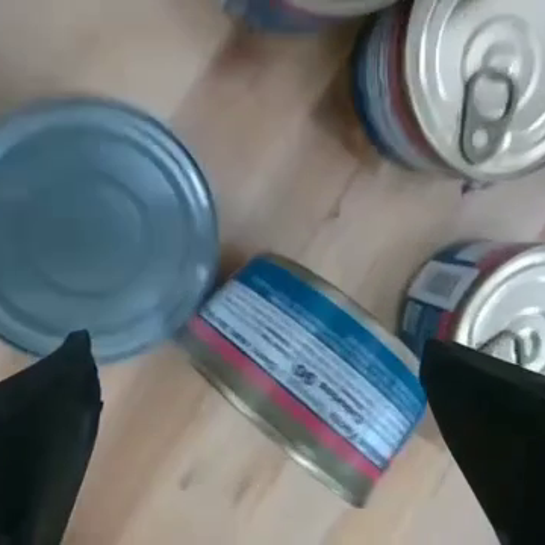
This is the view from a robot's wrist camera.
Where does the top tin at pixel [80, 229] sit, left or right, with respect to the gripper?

Left.

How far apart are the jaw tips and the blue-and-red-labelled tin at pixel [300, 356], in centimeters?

Looks like 3.0 centimeters.

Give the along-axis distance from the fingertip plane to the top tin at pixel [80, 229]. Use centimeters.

Around 4.7 centimeters to go.

